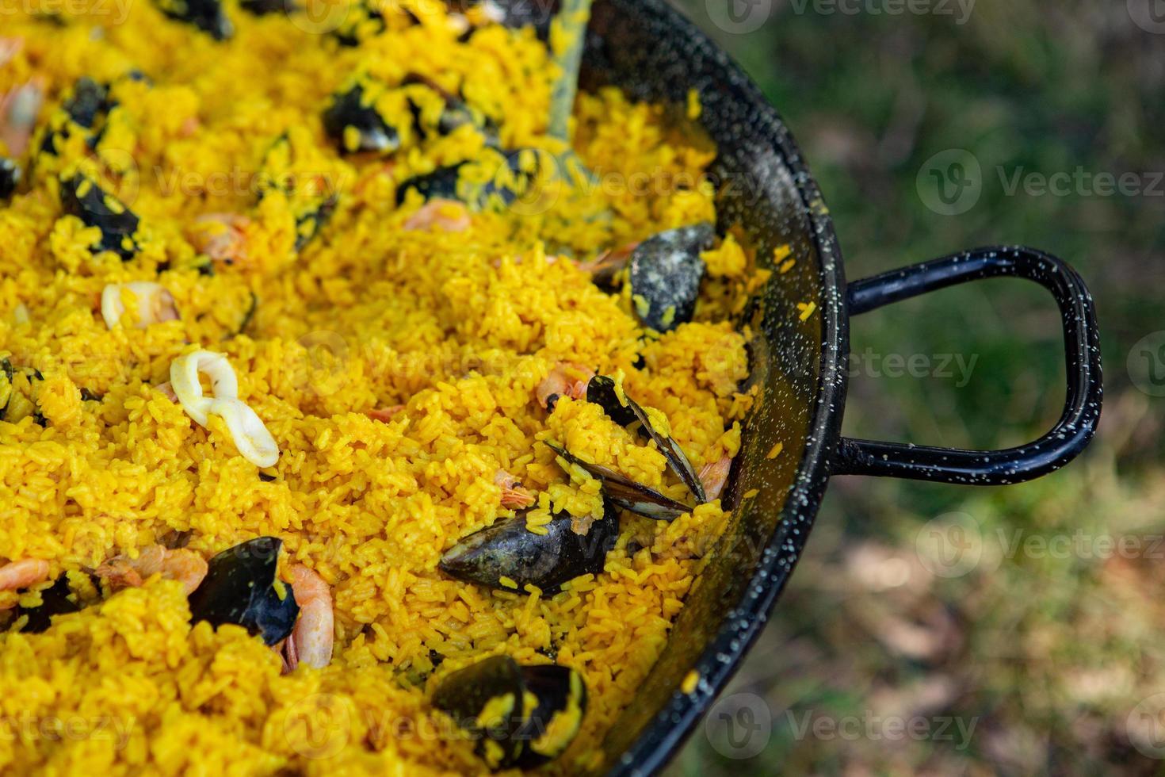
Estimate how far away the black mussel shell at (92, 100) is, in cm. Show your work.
Opposite edges: (107, 84), (76, 124)
Real size ≈ 2.0 cm
Size in the image = √((107 - 76)² + (124 - 84)²) = 51 px
Focal length ≈ 2630 px
Depth = focal length × real size / size in the image = 2630 × 2.0 / 51 = 103.1 cm
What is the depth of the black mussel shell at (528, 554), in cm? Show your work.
Opposite edges: (438, 566), (615, 543)
Real size ≈ 6.3 cm
Size in the image = √((615 - 438)² + (566 - 543)²) = 178 px
Depth = focal length × real size / size in the image = 2630 × 6.3 / 178 = 93.1 cm
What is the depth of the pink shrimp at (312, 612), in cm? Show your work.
Opposite edges: (311, 568), (310, 667)
Real size ≈ 3.5 cm
Size in the image = √((311 - 310)² + (667 - 568)²) = 99 px
Depth = focal length × real size / size in the image = 2630 × 3.5 / 99 = 93.0 cm
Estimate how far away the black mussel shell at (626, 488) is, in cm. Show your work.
Opposite edges: (546, 445), (691, 511)
Real size ≈ 5.7 cm
Size in the image = √((691 - 546)² + (511 - 445)²) = 159 px
Depth = focal length × real size / size in the image = 2630 × 5.7 / 159 = 94.3 cm
